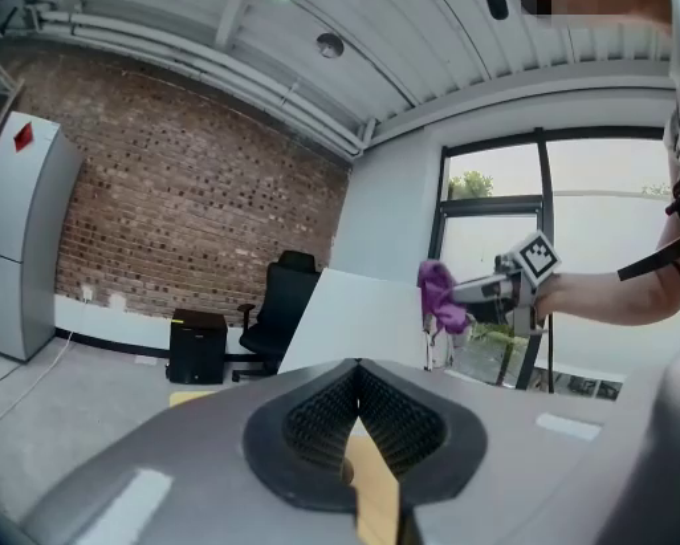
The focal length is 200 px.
| distance from camera to the cloth @ 435,296 | 0.29 m |
| measured depth of the shade @ 355,317 | 0.23 m |
| sensor-to-surface at 326,226 distance | 2.31 m |
| the surface at 257,222 depth estimate | 1.84 m |
| camera distance the surface at 322,169 minus the surface at 280,118 | 0.42 m |
| d(the surface at 268,125, the cloth @ 435,296) | 2.29 m |
